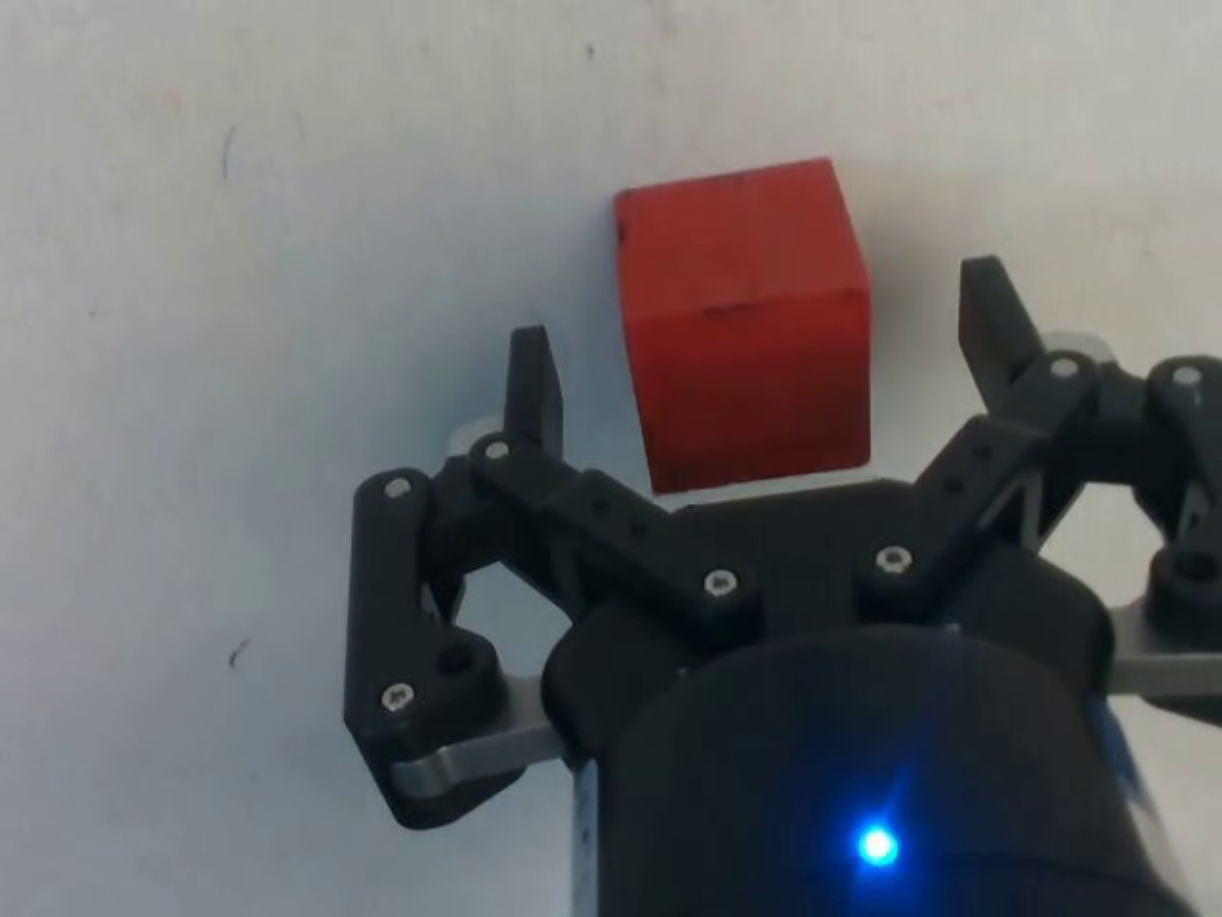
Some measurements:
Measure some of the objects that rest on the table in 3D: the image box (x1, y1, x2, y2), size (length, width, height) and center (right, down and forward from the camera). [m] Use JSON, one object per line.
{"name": "red cube", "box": [617, 159, 871, 493], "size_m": [0.048, 0.047, 0.051], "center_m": [0.028, -0.031, 0.257]}

